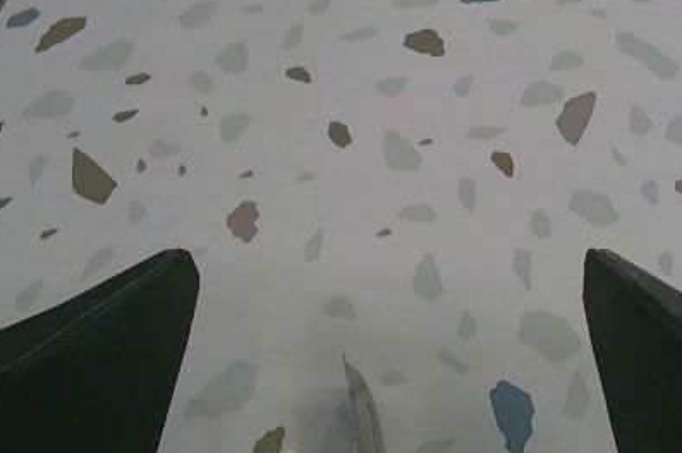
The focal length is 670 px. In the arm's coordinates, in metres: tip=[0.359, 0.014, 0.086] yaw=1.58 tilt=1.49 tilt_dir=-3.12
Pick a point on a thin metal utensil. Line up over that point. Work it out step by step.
Thin metal utensil: pixel (366, 422)
Spot straight below the gripper: (419, 381)
Gap right in the image ≈ -0.016 m
Gap up in the image ≈ -0.012 m
Image right, in the arm's axes = (cos(yaw), sin(yaw)) = (cos(1.58), sin(1.58)) = (-0.009, 1.000)
Image up, in the arm's axes = (-sin(yaw), cos(yaw)) = (-1.000, -0.009)
Move = gap right × image right + gap up × image up = -0.016 × (-0.009, 1.000) + (-0.012) × (-1.000, -0.009) = (0.012, -0.016) m
Target = tip + move = (0.359, 0.014) + (0.012, -0.016) = (0.371, -0.002) m
Distance to move = √(0.012² + (-0.016)²) = 0.02000 m
Lined up to begin with (within 0.02 m)? 0.02000 ≥ 0.02, so no
